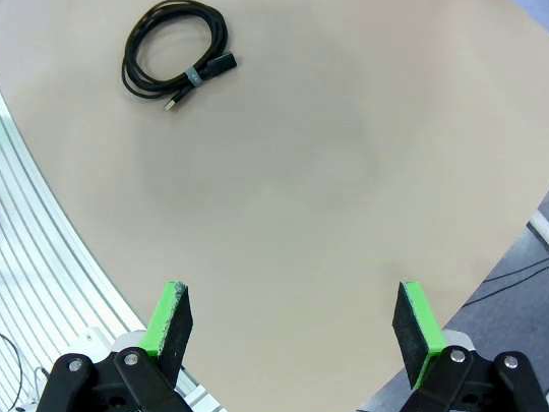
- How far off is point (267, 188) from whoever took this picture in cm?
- About 36.8 centimeters.
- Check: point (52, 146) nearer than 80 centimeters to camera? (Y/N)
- Y
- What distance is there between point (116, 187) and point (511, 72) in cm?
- Somewhere around 48.1 centimeters.
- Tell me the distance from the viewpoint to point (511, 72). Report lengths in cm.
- Approximately 34.8 centimeters.
